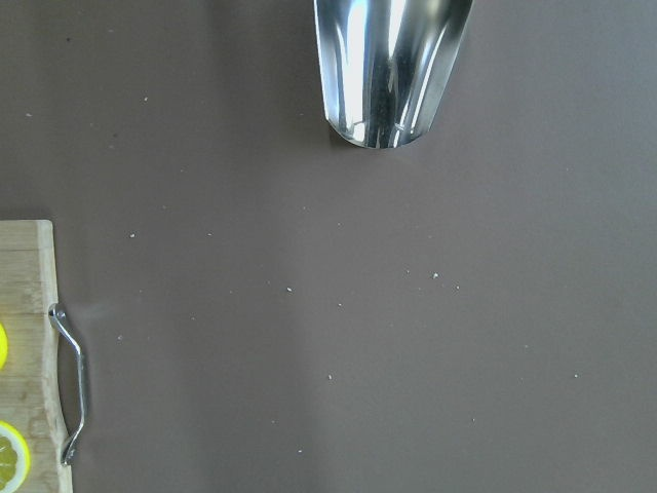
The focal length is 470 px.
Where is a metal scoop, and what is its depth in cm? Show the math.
Location: (390, 67)
Edges: (320, 74), (450, 74)
Size in the image = 450 - 320 = 130 px
True size ≈ 8.1 cm
Depth = focal length · true size / size in the image = 470 · 8.1 / 130 = 29.3 cm
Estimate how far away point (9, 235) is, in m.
0.33
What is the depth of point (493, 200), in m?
0.33
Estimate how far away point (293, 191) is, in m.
0.33
